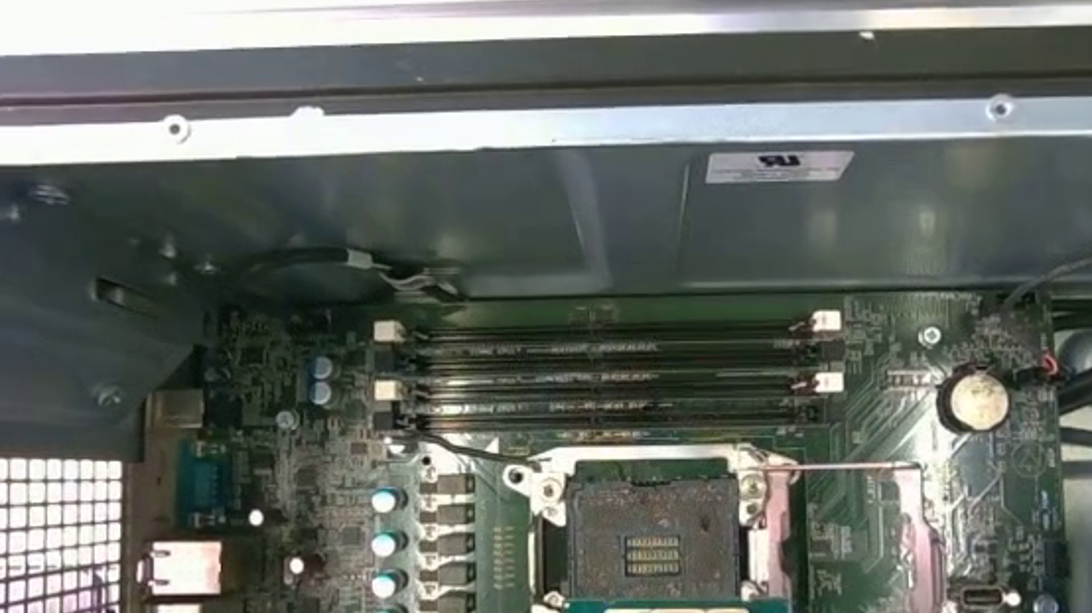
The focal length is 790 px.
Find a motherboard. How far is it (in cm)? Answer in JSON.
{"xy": [418, 485], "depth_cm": 27.4}
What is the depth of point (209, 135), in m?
0.13
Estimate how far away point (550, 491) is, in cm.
27.0
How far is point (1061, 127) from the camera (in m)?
0.13
